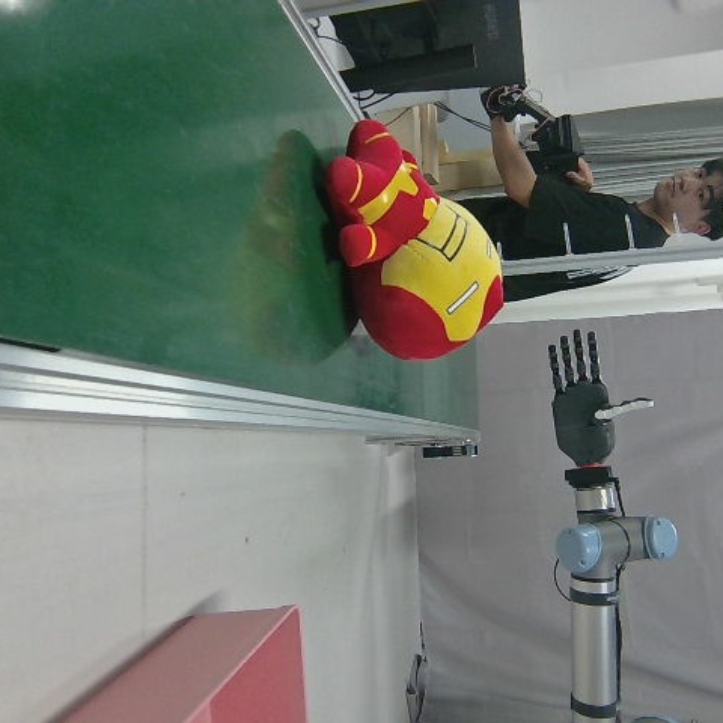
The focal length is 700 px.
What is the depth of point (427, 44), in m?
1.212
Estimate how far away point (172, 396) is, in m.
0.286
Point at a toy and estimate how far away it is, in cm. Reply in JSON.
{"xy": [420, 256], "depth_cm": 52.8}
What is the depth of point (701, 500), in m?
1.583
